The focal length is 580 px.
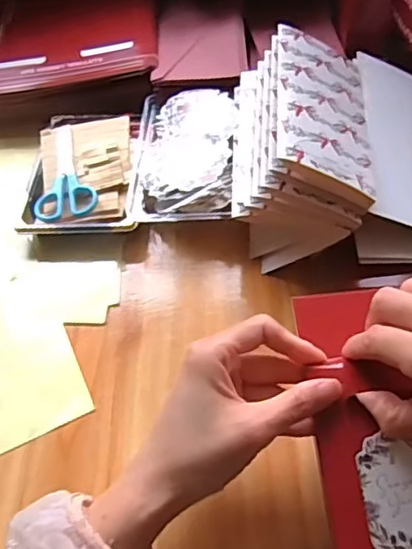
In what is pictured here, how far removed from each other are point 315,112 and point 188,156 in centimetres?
12.9

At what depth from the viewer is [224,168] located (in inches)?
19.84

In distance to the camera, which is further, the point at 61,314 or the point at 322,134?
the point at 61,314

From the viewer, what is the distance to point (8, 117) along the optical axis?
61.7 centimetres

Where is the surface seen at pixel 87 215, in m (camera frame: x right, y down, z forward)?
(-0.106, -0.053, 0.520)

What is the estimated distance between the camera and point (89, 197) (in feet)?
1.721

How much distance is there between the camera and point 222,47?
614 millimetres

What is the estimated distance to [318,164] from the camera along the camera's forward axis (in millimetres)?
411

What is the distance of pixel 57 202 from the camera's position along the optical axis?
527 millimetres

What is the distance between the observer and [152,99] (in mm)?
581

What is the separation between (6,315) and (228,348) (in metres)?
0.229

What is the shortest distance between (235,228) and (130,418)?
0.624ft

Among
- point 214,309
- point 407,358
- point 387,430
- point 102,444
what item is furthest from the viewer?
point 214,309

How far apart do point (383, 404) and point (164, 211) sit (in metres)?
0.259

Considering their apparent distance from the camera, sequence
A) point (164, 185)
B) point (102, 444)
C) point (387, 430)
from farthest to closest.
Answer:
point (164, 185), point (102, 444), point (387, 430)

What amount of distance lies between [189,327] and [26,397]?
133 millimetres

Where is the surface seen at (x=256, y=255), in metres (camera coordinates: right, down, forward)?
(0.044, -0.017, 0.502)

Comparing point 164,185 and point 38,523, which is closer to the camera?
point 38,523

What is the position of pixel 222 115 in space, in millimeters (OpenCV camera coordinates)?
(16, -151, 544)

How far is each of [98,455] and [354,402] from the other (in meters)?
0.183

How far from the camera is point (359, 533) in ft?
1.036

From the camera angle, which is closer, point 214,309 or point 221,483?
point 221,483

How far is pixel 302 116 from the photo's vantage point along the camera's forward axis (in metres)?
0.438
